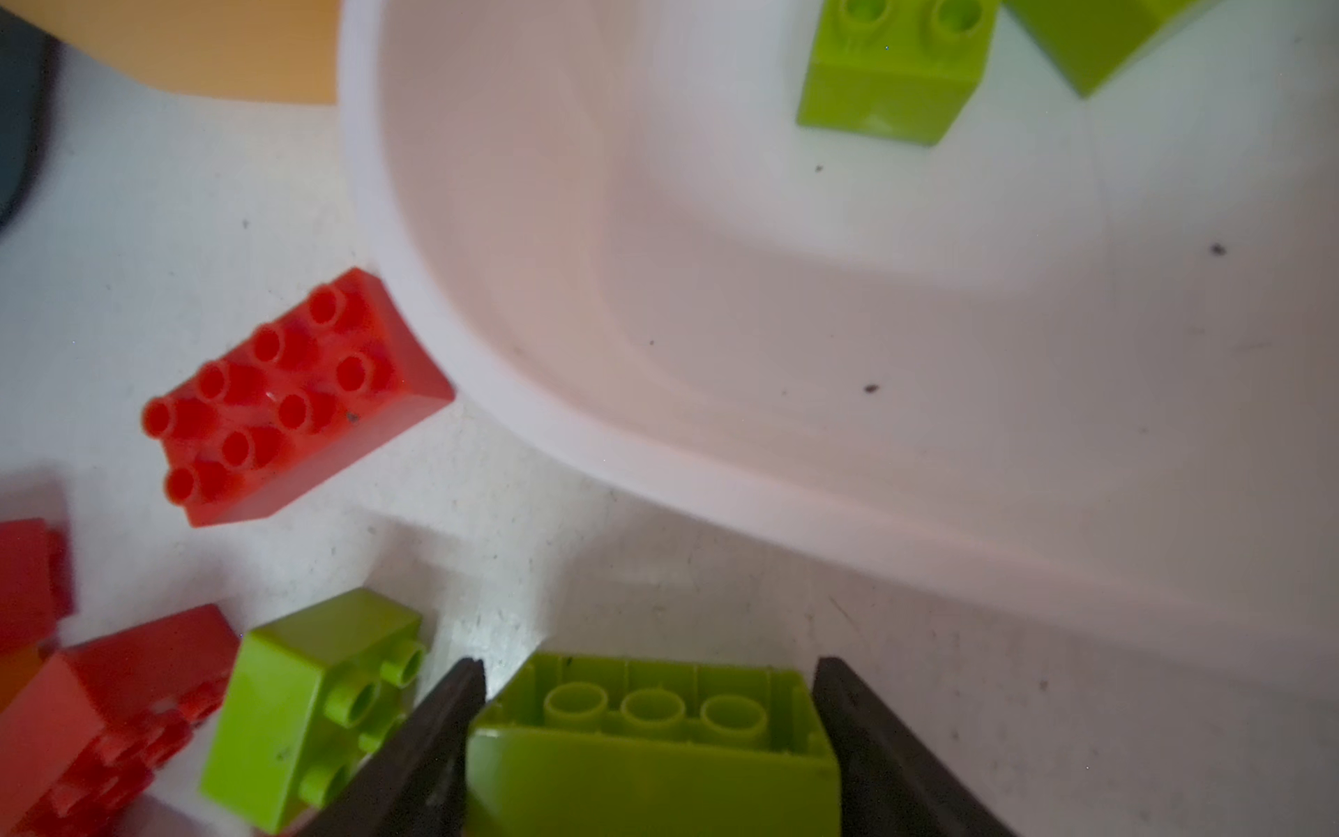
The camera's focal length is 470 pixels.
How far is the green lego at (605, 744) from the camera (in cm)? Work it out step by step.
Physical size ≈ 6.0 cm
Edge pixels: (467, 744), (830, 744)
Size in the image = 830 - 467 = 363 px
Depth = focal length * physical size / size in the image = 470 * 6.0 / 363 = 7.8 cm
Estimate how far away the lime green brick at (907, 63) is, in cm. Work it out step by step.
Physical size ≈ 3.1 cm
Edge pixels: (811, 48), (982, 75)
Size in the image = sqrt((982 - 811)^2 + (75 - 48)^2) = 173 px
Depth = focal length * physical size / size in the image = 470 * 3.1 / 173 = 8.4 cm
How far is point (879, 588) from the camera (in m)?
0.104
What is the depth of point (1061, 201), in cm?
10.0
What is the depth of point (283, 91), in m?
0.121
